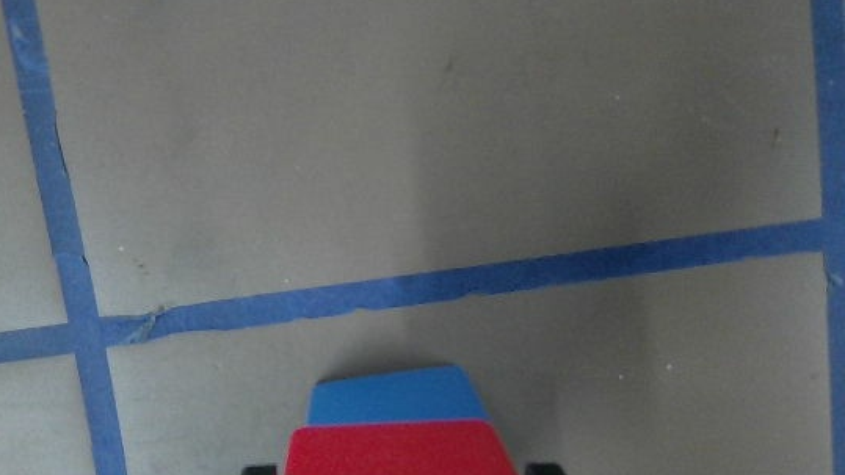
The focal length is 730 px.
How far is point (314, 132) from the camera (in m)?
0.22
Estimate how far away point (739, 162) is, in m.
0.22
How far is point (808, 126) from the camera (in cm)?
21.9
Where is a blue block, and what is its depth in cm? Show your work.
Location: (431, 394)
Edges: (311, 398), (476, 392)
Size in pixels = √((476 - 311)² + (398 - 392)²) = 165 px
Real size ≈ 4.9 cm
Distance from the camera = focal length × real size / size in pixels = 730 × 4.9 / 165 = 21.7 cm
